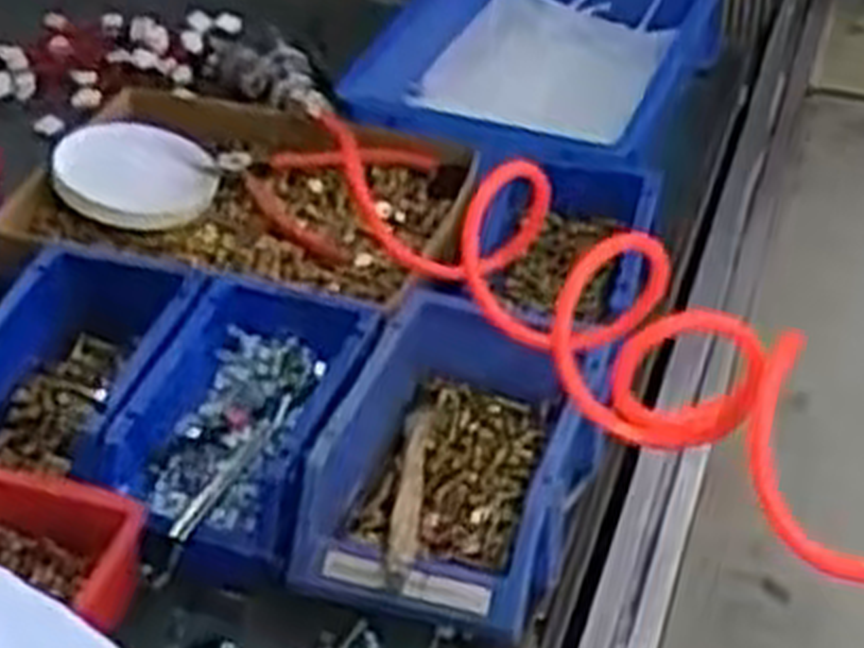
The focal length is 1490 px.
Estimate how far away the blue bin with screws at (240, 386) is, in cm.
81.3
